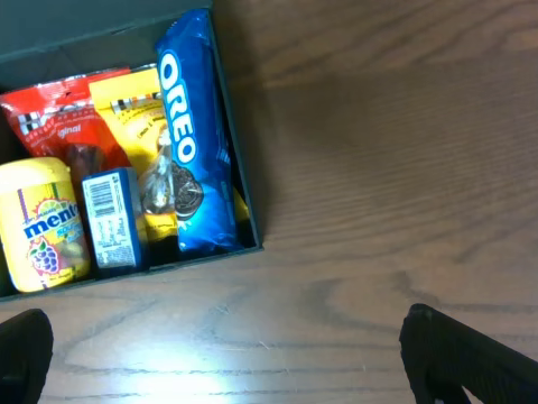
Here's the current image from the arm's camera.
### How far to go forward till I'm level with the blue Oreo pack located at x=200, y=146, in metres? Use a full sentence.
The remaining forward travel before the fingers are even with the blue Oreo pack located at x=200, y=146 is 0.168 m.

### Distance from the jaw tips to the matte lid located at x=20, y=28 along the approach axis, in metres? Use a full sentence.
The forward offset of the matte lid located at x=20, y=28 from the gripper's fingertips along the gripper's pointing direction is 0.235 m.

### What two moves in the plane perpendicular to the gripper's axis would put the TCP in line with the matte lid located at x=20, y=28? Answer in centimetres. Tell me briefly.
Move 15.8 cm left and 7.6 cm up.

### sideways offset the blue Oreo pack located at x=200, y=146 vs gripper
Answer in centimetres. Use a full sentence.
The side-to-side move that centers the gripper on the blue Oreo pack located at x=200, y=146 is 1.7 cm left.

